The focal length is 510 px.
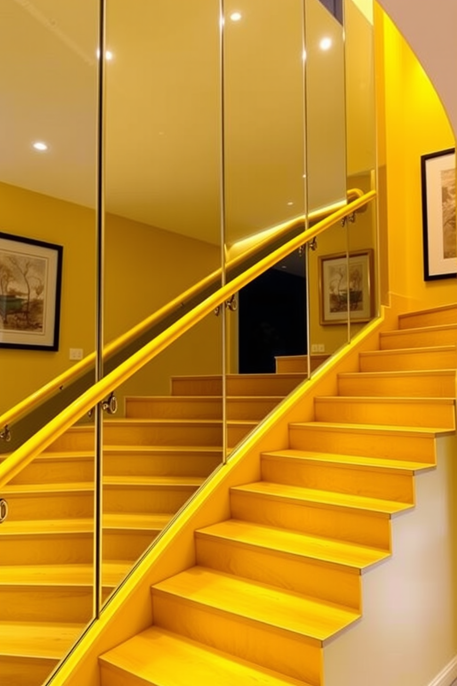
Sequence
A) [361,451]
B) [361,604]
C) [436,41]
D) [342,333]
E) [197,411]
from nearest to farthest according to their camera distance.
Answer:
[436,41]
[361,604]
[361,451]
[197,411]
[342,333]

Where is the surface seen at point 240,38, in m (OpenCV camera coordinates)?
(0.08, -2.14, 3.59)

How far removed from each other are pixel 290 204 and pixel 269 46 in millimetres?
1213

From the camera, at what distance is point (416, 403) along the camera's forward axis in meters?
2.72

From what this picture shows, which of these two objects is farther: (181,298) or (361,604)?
(181,298)

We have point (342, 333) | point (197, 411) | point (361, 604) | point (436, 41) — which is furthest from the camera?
point (342, 333)

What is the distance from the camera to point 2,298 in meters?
3.33

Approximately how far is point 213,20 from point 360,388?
8.58ft

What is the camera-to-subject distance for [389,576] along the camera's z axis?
2.03 m

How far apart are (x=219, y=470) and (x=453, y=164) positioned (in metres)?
3.47

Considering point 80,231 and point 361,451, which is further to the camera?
point 80,231

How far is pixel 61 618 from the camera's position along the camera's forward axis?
215 cm

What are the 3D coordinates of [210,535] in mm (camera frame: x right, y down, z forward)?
(-82, 866, 2301)

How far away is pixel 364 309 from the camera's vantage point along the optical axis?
13.5ft

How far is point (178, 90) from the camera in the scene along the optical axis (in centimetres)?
370

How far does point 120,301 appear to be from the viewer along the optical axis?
3596 millimetres

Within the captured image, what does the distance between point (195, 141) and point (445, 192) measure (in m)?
2.24

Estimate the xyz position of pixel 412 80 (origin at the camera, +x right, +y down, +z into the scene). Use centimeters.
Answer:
(169, -241, 470)

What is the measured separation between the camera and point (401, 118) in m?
4.66

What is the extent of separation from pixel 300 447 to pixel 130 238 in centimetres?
195

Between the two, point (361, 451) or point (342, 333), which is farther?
point (342, 333)

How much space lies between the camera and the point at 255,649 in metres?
1.84

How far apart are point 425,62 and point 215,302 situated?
4.87ft
